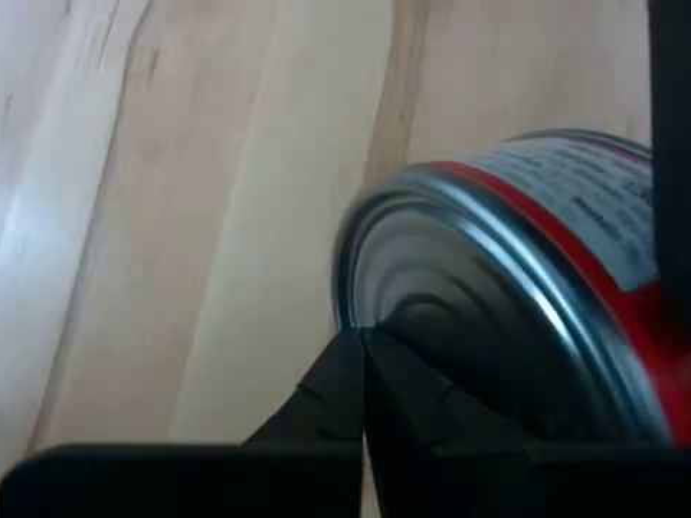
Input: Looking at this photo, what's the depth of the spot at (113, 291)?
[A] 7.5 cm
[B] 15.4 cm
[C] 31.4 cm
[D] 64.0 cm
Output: B
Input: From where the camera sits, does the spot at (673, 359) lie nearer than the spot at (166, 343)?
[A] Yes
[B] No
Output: A
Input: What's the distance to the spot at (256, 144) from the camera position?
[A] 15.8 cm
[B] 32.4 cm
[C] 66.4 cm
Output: A
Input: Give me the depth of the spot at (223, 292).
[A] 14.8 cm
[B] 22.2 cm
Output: A
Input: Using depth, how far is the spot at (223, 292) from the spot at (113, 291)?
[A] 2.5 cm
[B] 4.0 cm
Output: B
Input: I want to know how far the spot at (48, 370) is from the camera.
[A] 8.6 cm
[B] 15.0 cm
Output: B
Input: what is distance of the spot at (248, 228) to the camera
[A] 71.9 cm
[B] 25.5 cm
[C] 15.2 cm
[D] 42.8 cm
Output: C
